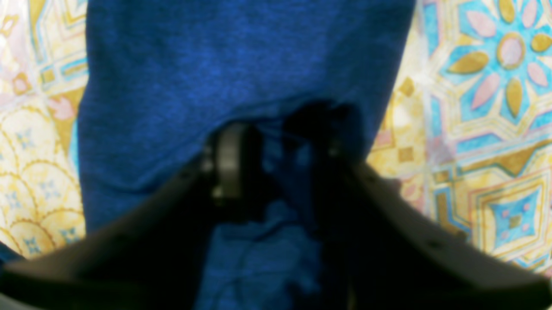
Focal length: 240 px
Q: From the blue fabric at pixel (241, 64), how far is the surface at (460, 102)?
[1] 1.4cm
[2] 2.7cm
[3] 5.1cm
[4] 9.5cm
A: [4]
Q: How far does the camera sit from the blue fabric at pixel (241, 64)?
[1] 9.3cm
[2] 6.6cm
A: [1]
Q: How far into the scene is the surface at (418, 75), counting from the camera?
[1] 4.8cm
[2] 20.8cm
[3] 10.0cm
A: [3]
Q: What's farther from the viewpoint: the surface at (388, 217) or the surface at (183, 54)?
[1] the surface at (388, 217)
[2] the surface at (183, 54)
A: [2]
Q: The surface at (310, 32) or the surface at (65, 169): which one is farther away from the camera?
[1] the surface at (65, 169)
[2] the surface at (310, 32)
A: [1]
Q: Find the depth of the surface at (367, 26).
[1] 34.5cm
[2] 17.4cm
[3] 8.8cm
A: [3]
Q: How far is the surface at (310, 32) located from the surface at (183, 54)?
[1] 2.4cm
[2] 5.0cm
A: [2]
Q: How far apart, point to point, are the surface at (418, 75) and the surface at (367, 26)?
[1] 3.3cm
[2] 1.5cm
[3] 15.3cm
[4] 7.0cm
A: [1]
